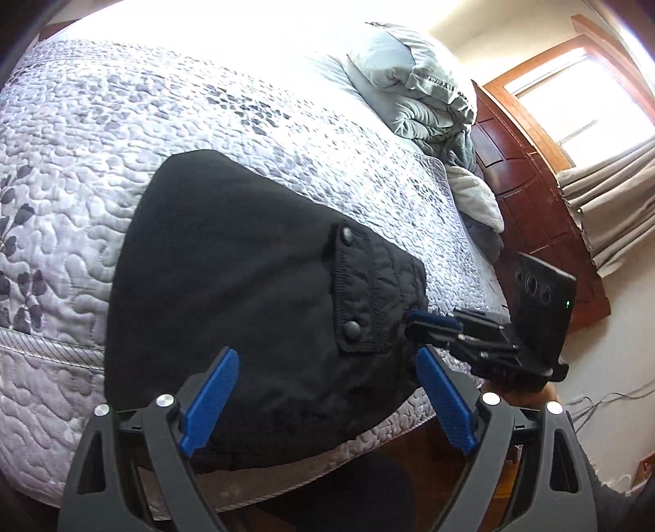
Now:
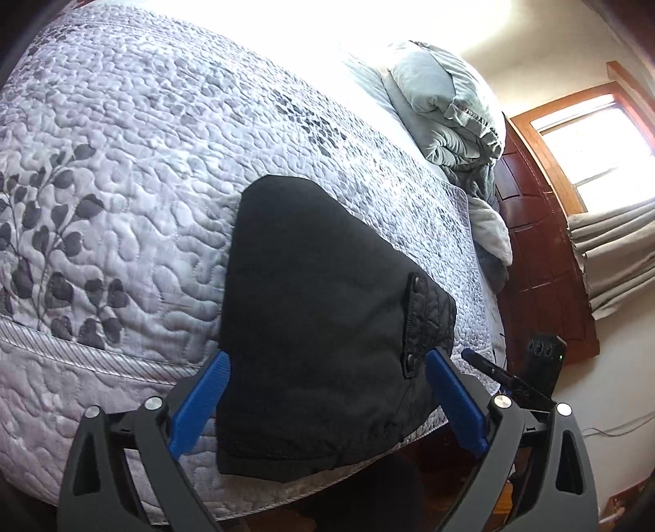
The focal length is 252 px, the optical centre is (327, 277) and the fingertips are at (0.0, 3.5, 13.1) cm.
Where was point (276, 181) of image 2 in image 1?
[179, 157]
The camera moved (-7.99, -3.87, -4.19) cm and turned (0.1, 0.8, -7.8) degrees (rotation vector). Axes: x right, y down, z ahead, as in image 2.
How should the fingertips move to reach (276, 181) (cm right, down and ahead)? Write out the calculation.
Match in image 1: (179, 157)
Lens distortion: too large to triangulate
Depth by eye ~ 22.5 cm
Right of the camera ~ -4.8 cm
Down from the camera ~ -9.2 cm
From the fingertips = (right, down, depth) - fingertips = (-4.8, -9.2, 22.5) - (0.0, 3.5, 13.1) = (-4.8, -12.7, 9.4) cm
Would closing now pinch that exact spot? no
